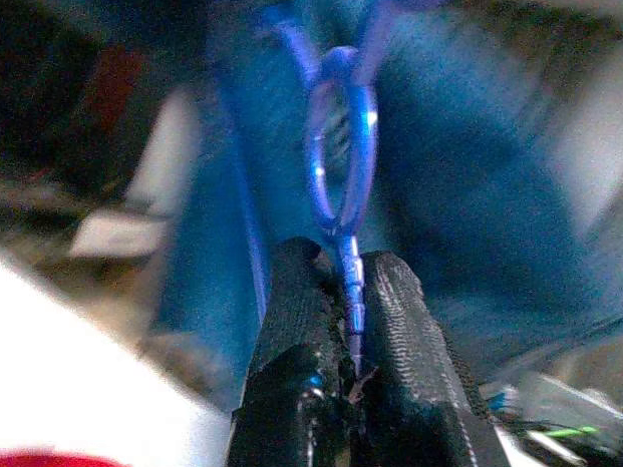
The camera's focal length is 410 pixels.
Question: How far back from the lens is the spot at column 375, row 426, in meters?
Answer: about 0.057m

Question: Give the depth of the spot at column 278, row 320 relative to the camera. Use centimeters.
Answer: about 6.4cm

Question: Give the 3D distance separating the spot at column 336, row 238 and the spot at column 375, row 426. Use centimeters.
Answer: about 3.9cm

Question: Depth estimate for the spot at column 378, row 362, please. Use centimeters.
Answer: about 6.1cm

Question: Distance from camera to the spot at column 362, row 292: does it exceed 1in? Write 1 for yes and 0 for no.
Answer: 1

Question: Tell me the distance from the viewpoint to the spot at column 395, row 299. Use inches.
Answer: about 2.7in

